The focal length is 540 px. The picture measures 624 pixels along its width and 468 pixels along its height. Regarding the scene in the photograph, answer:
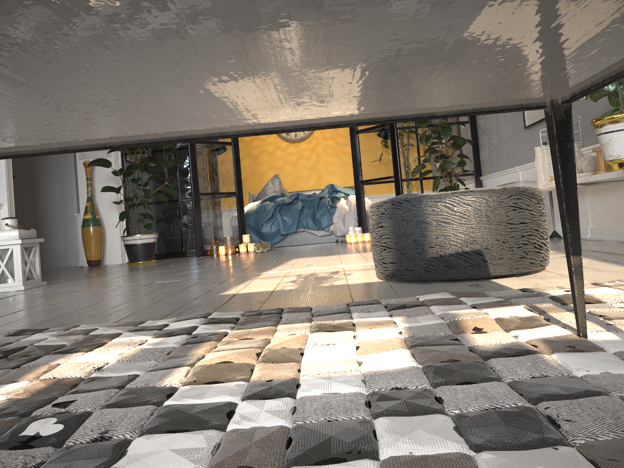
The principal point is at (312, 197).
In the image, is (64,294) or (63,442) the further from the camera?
(64,294)

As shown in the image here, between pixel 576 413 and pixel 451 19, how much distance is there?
18.9 inches

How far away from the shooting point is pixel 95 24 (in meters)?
0.45

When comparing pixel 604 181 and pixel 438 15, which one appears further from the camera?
pixel 604 181

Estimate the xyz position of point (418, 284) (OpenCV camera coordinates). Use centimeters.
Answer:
(41, 33, 207)

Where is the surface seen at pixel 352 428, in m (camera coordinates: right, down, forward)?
(0.05, 0.28, 0.66)

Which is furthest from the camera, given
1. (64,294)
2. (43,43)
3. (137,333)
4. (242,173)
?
(242,173)

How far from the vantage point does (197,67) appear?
1.97ft

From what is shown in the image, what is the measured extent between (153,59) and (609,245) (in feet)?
9.87

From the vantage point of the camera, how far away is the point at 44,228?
631 centimetres

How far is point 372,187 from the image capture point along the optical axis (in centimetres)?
583

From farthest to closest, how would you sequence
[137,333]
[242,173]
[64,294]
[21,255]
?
[242,173] > [21,255] > [64,294] > [137,333]

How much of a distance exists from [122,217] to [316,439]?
16.2 ft

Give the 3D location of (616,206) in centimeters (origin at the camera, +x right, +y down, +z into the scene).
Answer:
(182, 6, 322)

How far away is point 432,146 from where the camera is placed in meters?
5.98

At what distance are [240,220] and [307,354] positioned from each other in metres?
4.96

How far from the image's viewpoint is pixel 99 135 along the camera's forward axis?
0.94 m

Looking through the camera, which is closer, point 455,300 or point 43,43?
point 43,43

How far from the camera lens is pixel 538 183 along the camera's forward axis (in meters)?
3.56

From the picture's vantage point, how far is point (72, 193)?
6.30m

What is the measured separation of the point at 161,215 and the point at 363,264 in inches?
124

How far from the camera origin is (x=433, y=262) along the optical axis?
6.58ft

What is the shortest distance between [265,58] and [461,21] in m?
0.21
